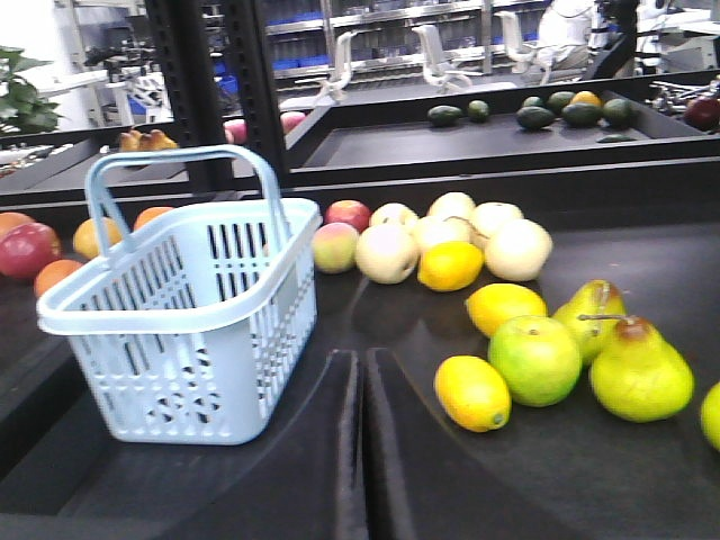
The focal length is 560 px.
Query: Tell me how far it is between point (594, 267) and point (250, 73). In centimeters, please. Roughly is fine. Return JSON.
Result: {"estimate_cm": 62}
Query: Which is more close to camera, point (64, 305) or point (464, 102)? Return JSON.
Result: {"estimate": "point (64, 305)"}
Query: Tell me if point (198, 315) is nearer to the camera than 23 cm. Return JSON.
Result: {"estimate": false}
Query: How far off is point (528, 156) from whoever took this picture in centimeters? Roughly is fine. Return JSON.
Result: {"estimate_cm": 101}
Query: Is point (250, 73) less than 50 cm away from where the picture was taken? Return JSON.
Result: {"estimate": false}
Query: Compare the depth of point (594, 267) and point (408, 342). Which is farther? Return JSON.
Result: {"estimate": "point (594, 267)"}
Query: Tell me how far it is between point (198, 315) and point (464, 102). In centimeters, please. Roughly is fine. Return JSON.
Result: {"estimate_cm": 141}
